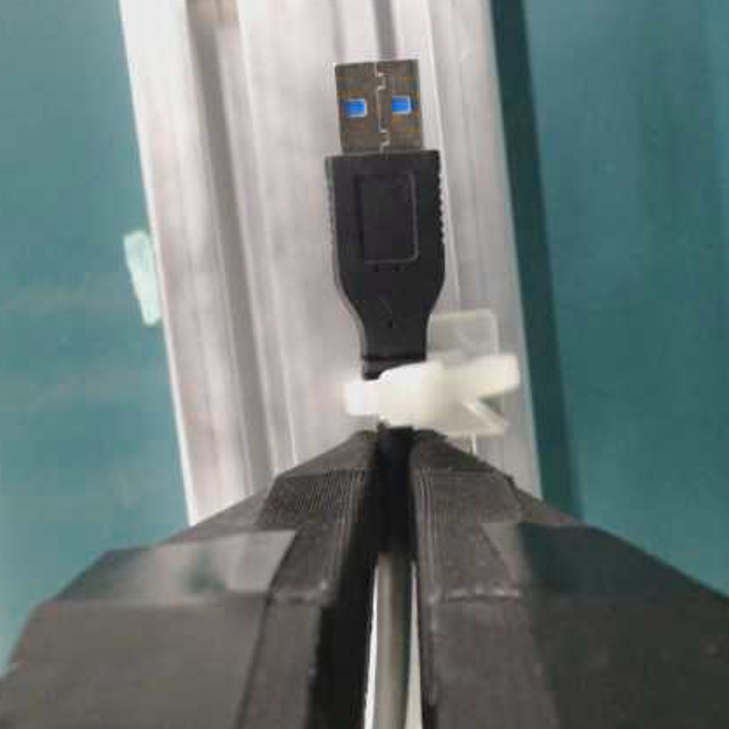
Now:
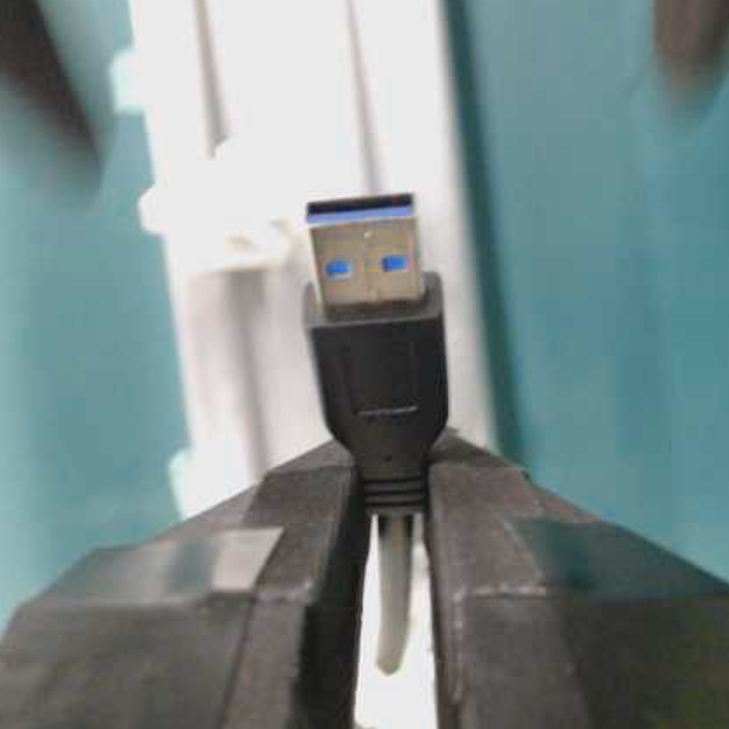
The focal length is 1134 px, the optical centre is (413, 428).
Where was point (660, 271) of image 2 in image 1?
[706, 28]
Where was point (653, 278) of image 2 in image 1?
[698, 36]
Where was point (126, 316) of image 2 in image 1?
[71, 83]
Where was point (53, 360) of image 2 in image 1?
out of view
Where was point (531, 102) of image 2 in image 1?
out of view
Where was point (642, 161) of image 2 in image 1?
out of view
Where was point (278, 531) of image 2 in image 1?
on the gripper
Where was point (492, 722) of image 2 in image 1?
on the gripper
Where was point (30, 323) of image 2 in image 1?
out of view
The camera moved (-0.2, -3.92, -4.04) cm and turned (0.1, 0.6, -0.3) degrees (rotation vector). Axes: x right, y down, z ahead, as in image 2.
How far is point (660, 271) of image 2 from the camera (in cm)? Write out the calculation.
In image 1: (706, 28)
Lens distortion: small
Without the rotation = (706, 28) rotated by (-0.1, -0.6, 0.3) degrees = (695, 33)
Disparity in y = 33 - 271 = -238 px
Pixels from centre = 33 - 428 = -395 px
Depth = (focal length * move down - pixels from centre * move ahead) / disparity = (1134 * (-3.92) - (-395) * (-4.04)) / (-238) = (-4445.28 - 1595.8) / (-238) = -6041.08 / (-238) = 25.4 cm
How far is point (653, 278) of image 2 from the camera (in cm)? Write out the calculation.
In image 1: (698, 36)
Lens distortion: small
Without the rotation = (698, 36) rotated by (-0.1, -0.6, 0.3) degrees = (687, 41)
Disparity in y = 41 - 278 = -237 px
Pixels from centre = 41 - 428 = -387 px
Depth = (focal length * move down - pixels from centre * move ahead) / disparity = (1134 * (-3.92) - (-387) * (-4.04)) / (-237) = (-4445.28 - 1563.48) / (-237) = -6008.76 / (-237) = 25.4 cm
